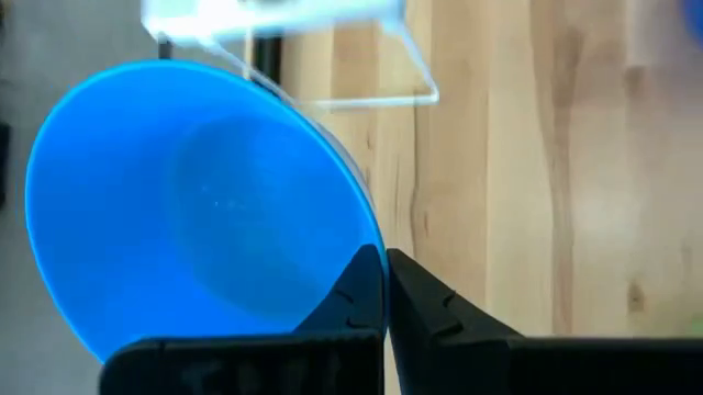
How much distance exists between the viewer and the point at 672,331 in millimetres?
221

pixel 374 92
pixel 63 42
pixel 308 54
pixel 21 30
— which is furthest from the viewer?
pixel 21 30

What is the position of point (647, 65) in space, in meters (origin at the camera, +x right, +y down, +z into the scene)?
(0.196, -0.091, 0.235)

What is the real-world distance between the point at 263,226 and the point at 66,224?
6.5 centimetres

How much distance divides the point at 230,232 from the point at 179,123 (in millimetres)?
45

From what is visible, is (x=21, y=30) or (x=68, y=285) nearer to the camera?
(x=68, y=285)

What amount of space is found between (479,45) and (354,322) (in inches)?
10.69

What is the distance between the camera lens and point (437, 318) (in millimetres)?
65

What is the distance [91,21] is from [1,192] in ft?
3.403

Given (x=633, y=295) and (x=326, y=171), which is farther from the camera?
(x=633, y=295)

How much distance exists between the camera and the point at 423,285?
7.9 centimetres

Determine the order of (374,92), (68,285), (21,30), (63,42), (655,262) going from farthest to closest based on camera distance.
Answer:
(21,30), (63,42), (374,92), (655,262), (68,285)

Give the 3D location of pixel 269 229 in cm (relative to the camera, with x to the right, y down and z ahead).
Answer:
(-3.3, 1.1, 14.0)

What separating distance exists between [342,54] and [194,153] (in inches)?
8.50

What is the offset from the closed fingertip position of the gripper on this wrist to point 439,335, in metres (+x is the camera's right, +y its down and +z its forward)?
(0.004, 0.004, -0.050)

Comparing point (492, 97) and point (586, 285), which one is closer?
point (586, 285)

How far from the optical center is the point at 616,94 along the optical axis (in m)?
0.240

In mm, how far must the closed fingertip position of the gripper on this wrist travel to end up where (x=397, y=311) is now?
26

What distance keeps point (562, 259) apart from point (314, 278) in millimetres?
192

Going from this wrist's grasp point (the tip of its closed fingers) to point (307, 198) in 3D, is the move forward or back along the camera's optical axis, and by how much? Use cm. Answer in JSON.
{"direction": "forward", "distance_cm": 2.3}

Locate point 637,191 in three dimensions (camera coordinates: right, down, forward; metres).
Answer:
(0.187, -0.006, 0.232)

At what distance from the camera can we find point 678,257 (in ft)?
0.730

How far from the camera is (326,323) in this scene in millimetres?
63

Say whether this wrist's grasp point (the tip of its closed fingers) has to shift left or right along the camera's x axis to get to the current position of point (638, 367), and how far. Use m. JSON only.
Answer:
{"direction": "right", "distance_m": 0.019}

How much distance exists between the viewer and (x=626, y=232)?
0.763 ft

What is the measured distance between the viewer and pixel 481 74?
0.271 m

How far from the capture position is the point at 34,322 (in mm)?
1725
